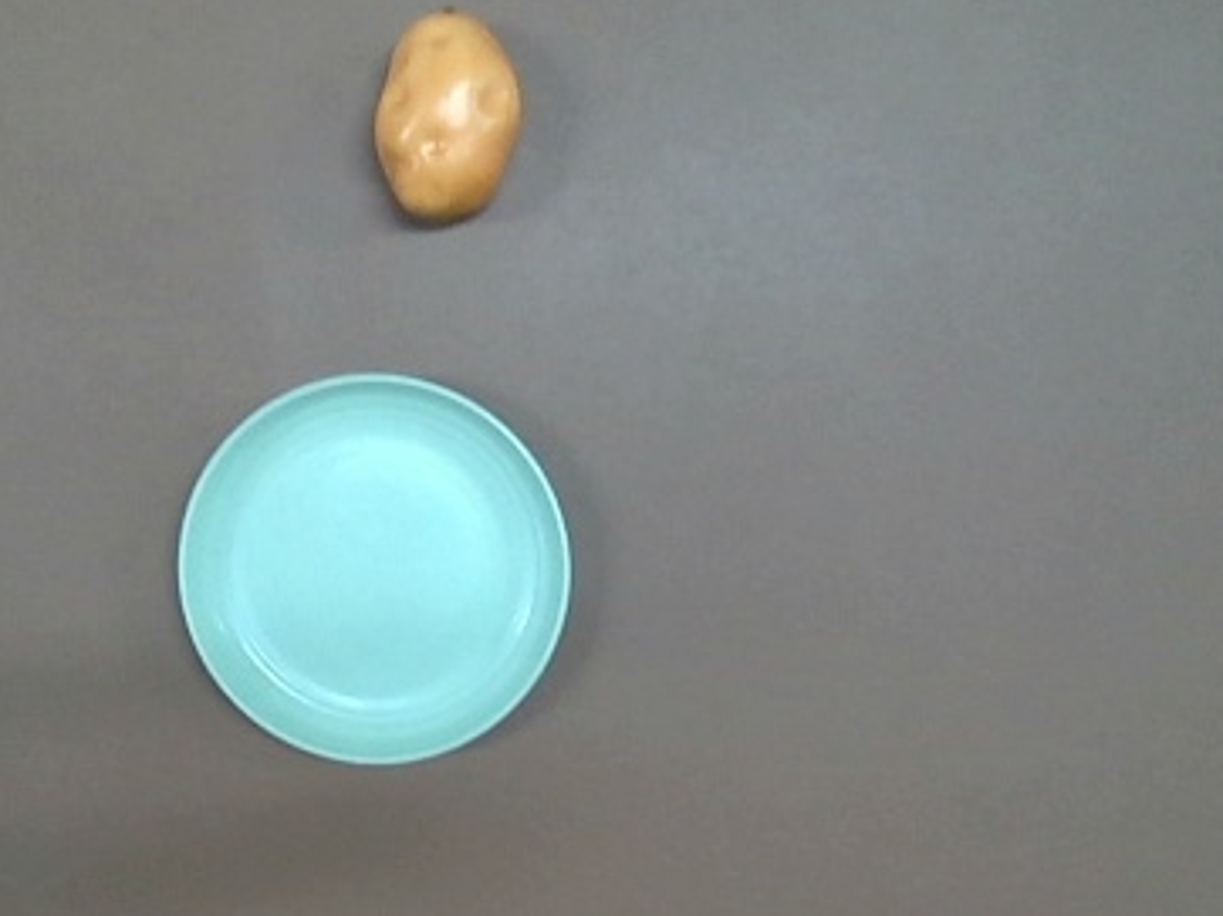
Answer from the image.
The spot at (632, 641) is 0.0 cm above the table.
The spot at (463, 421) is 1.9 cm above the table.
